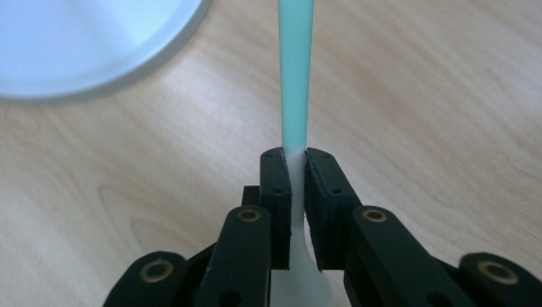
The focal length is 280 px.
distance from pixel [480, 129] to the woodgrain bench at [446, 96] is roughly 1.2 inches
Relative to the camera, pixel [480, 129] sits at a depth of 7.0 inches.
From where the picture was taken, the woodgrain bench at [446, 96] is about 7.2 inches away.
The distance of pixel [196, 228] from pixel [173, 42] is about 4.5 inches.
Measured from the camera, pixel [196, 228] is 6.3 inches away.
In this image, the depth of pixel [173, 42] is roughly 6.8 inches.
